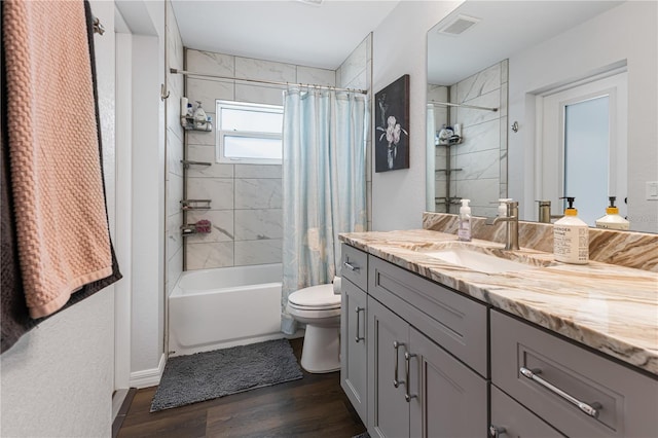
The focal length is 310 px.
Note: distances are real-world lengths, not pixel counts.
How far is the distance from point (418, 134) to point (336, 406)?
1.60 m

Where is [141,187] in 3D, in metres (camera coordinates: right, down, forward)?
(-1.05, -0.18, 1.74)

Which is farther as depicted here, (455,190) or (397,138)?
(397,138)

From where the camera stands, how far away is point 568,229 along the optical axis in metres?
0.96

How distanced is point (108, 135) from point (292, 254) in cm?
146

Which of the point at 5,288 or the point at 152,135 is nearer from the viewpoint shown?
the point at 5,288

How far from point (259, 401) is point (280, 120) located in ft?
7.97

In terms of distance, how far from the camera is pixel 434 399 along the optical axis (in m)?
0.90

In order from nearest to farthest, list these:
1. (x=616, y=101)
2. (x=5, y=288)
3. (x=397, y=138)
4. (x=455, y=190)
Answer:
(x=5, y=288)
(x=616, y=101)
(x=455, y=190)
(x=397, y=138)

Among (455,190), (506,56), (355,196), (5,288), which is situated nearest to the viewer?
(5,288)

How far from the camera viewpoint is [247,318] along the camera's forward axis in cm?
224

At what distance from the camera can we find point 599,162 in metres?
1.03

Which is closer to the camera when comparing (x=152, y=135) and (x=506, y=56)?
(x=506, y=56)

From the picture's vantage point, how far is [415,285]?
0.97m

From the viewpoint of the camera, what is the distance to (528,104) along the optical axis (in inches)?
49.9

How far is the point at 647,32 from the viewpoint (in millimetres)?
889

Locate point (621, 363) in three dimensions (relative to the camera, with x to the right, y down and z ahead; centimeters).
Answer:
(43, 21, 46)

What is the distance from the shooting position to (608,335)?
456mm

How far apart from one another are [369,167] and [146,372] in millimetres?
2034

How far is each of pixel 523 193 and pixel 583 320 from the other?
914 millimetres

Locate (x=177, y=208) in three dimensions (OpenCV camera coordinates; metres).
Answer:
(-1.19, -0.08, 2.43)

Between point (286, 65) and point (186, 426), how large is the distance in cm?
291

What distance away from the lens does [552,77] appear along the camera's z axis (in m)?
1.16
